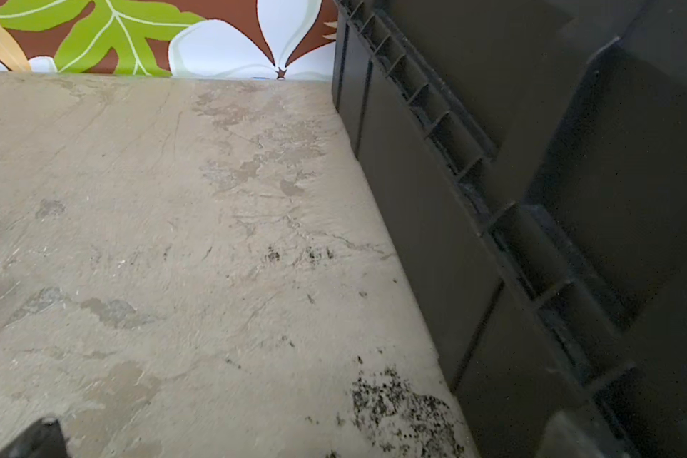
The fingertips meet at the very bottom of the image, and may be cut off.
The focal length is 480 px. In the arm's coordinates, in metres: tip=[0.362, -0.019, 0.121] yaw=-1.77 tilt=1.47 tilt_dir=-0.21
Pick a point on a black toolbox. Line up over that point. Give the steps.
Black toolbox: at (678, 180)
Going straight down, the gripper lands: below the image
Gap right in the image ≈ 0.087 m
Gap up in the image ≈ 0.044 m
Image right, in the arm's axes = (cos(yaw), sin(yaw)) = (cos(-1.77), sin(-1.77)) = (-0.198, -0.980)
Image up, in the arm's axes = (-sin(yaw), cos(yaw)) = (0.980, -0.198)
Move = gap right × image right + gap up × image up = 0.087 × (-0.198, -0.980) + 0.044 × (0.980, -0.198) = (0.026, -0.094) m
New position = tip + move = (0.362, -0.019) + (0.026, -0.094) = (0.388, -0.113) m
Length of the move = √(0.026² + (-0.094)²) = 0.098 m
Lined up to begin with (within 0.02 m)? 0.098 ≥ 0.02, so no
